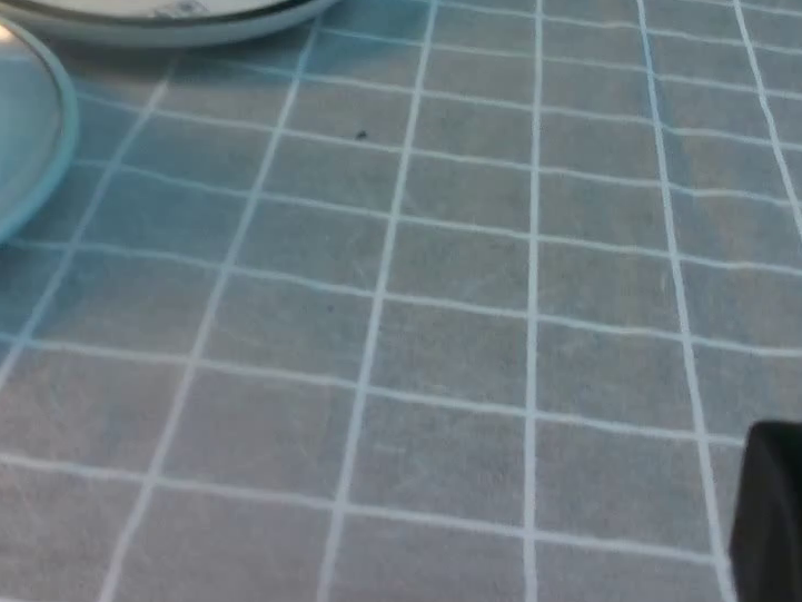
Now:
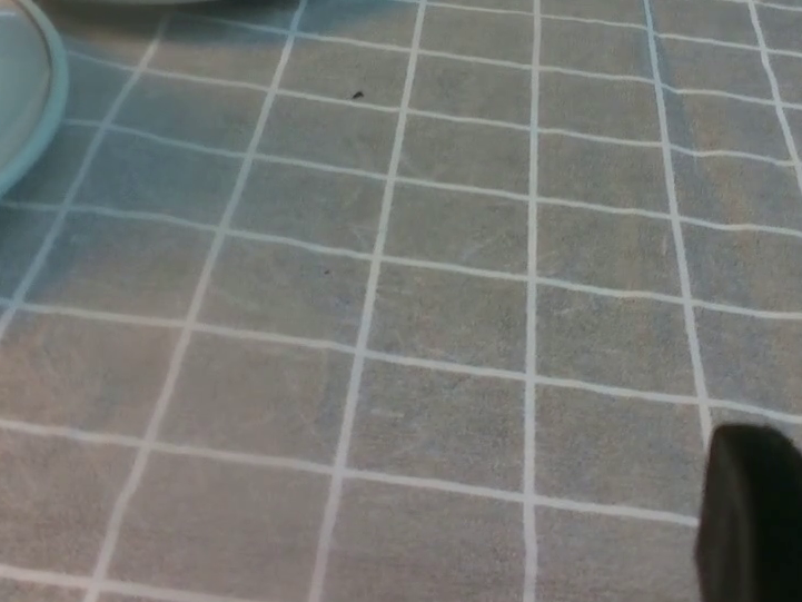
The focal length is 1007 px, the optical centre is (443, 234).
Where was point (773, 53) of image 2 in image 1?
[771, 95]
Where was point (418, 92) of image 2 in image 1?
[421, 133]
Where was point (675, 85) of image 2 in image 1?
[674, 125]
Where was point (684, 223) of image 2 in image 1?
[683, 260]
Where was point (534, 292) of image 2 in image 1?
[534, 329]
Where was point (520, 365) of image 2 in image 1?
[520, 401]
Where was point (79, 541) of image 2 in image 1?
[82, 575]
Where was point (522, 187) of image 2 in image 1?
[523, 225]
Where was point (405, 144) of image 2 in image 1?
[408, 183]
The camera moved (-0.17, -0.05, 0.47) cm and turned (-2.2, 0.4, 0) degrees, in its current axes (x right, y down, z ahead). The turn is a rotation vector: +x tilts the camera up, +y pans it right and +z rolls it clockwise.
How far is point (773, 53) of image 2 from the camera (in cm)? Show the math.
In image 1: (771, 95)
Lens distortion: small
With the camera's turn undone = (771, 95) rotated by (2.2, -0.4, 0) degrees = (765, 56)
Shift in x = 765 - 773 = -8 px, too small to triangulate
Depth by eye ≈ 42.7 cm
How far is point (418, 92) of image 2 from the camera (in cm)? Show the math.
In image 1: (421, 133)
Lens distortion: small
With the camera's turn undone = (421, 133) rotated by (2.2, -0.4, 0) degrees = (414, 94)
Shift in x = 414 - 418 = -4 px, too small to triangulate
Depth by eye ≈ 37.8 cm
